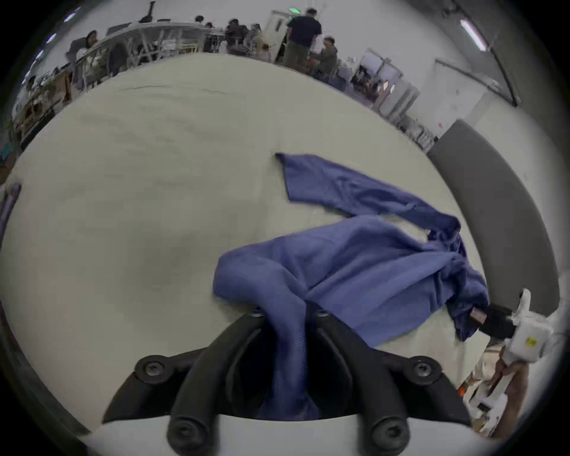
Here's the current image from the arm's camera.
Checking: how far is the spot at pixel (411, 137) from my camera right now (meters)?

4.184

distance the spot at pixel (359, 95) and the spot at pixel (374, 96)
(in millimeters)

945

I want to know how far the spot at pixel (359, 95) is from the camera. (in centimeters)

500.3

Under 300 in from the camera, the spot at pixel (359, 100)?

yes

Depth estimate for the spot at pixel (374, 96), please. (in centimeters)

516.1

